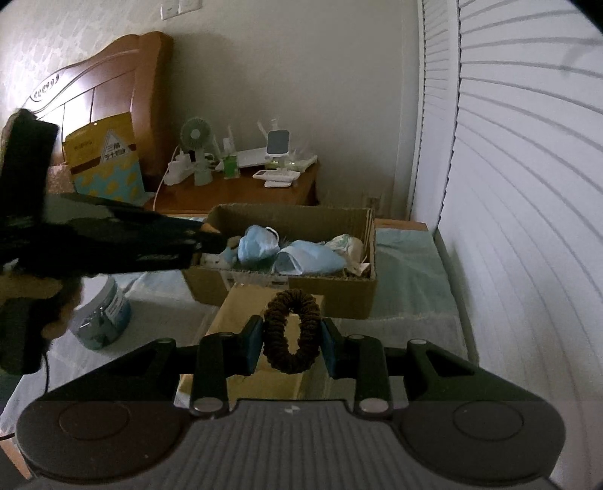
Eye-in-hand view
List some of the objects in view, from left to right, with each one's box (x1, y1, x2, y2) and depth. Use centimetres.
wooden headboard: [23, 32, 176, 191], 72.5 cm
cardboard box: [63, 112, 147, 205], 70.0 cm
wooden nightstand: [155, 162, 319, 215], 75.7 cm
brown cardboard package: [179, 284, 326, 403], 26.3 cm
small desk fan: [180, 117, 213, 185], 74.9 cm
cardboard box: [182, 204, 377, 319], 28.8 cm
green bottle: [223, 138, 240, 179], 81.5 cm
blue face mask: [238, 225, 280, 266], 33.6 cm
blue face mask: [273, 240, 347, 276], 30.0 cm
crumpled plastic wrapper: [325, 234, 370, 277], 33.8 cm

